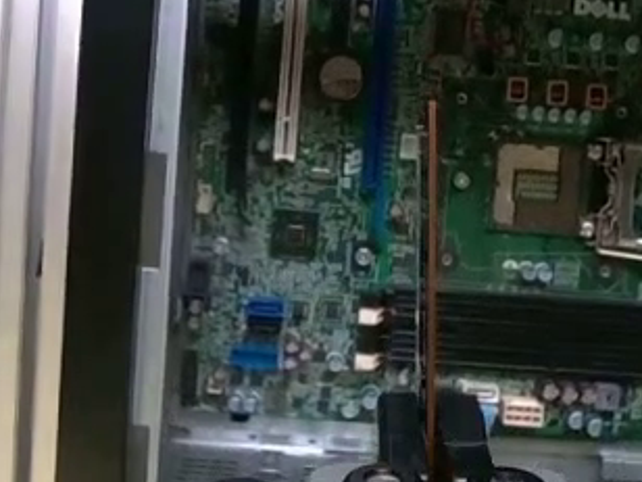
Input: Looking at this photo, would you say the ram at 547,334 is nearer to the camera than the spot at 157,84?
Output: No
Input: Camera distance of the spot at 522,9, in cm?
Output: Roughly 36.5 cm
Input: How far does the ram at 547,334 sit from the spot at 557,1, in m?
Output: Roughly 0.154 m
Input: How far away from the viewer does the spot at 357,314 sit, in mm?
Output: Roughly 387 mm
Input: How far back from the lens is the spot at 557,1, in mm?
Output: Roughly 364 mm
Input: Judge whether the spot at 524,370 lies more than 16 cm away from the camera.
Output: Yes
